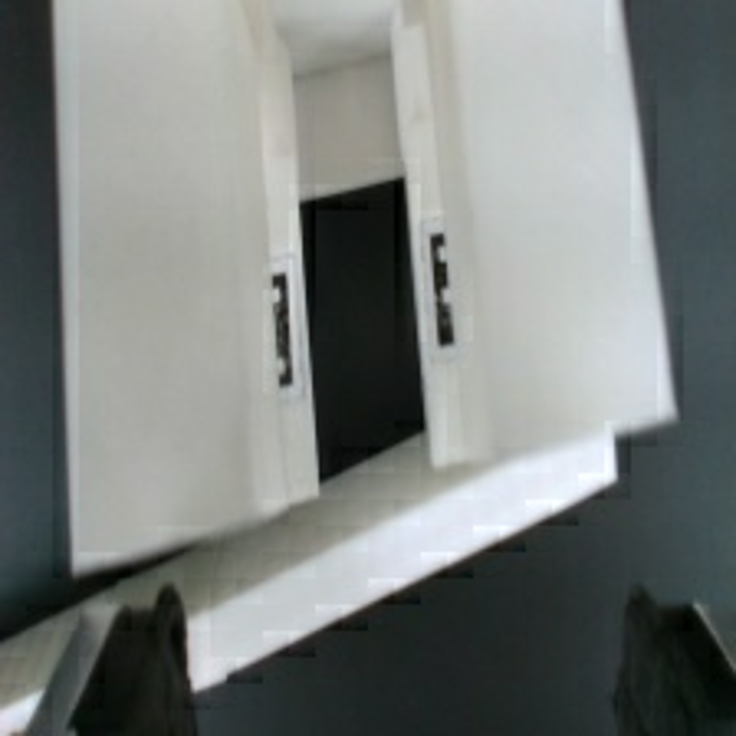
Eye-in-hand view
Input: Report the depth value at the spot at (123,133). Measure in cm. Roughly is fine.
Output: Depth: 10 cm.
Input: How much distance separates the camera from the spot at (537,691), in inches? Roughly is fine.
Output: It's about 11 in away.
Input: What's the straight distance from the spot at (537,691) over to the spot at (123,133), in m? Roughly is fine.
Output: ~0.25 m
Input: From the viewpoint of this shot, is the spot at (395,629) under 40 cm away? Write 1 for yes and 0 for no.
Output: 1
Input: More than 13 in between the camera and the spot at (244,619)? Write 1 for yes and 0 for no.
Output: 0
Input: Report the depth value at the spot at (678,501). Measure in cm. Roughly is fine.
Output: The spot at (678,501) sits about 26 cm away.
